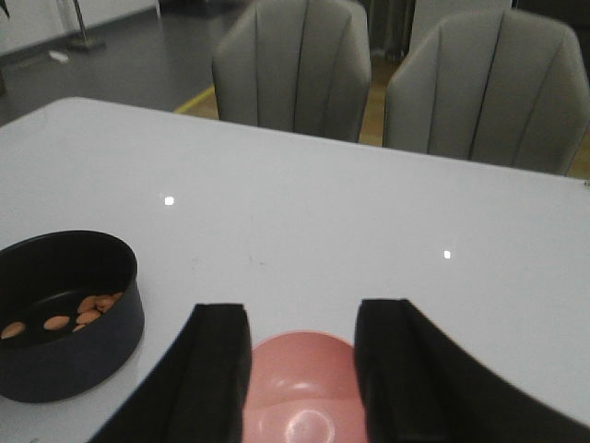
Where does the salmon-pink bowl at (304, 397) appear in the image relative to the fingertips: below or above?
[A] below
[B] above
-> A
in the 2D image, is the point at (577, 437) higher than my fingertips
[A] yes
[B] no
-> B
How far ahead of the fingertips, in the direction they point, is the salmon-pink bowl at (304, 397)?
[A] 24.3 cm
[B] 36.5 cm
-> A
